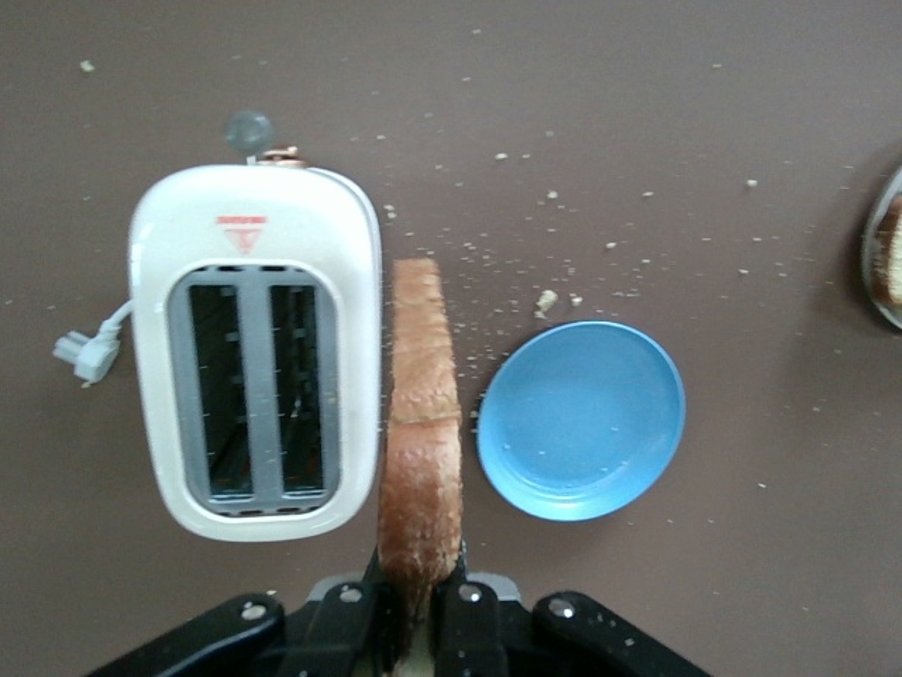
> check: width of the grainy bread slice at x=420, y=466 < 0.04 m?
yes
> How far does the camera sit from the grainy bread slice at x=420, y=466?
about 0.11 m
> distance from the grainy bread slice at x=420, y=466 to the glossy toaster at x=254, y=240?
about 0.21 m
